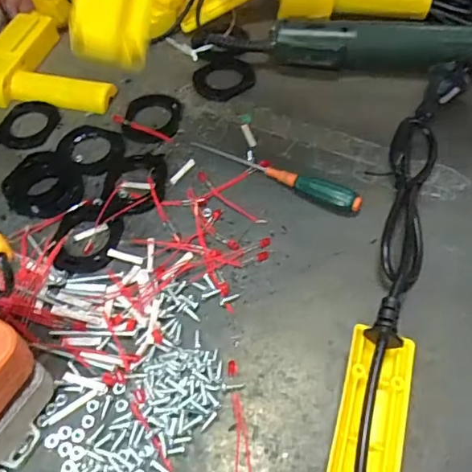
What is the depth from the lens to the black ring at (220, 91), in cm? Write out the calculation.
Opposite edges: (191, 79), (256, 79)
Physical size parallel to the image plane ≈ 6.1 cm
Apparent size = 256 − 191 = 65 px
Focal length ≈ 500 px
Depth = focal length × physical size / apparent size = 500 × 6.1 / 65 = 46.9 cm
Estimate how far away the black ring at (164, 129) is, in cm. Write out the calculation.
Opposite edges: (124, 118), (182, 118)
Physical size parallel to the image plane ≈ 5.2 cm
Apparent size = 182 − 124 = 58 px
Depth = focal length × physical size / apparent size = 500 × 5.2 / 58 = 44.8 cm
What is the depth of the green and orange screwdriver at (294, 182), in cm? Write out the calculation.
Opposite edges: (190, 145), (361, 206)
Physical size parallel to the image plane ≈ 14.2 cm
Apparent size = √((361 − 190)² + (206 − 145)²) = 182 px
Depth = focal length × physical size / apparent size = 500 × 14.2 / 182 = 39.0 cm
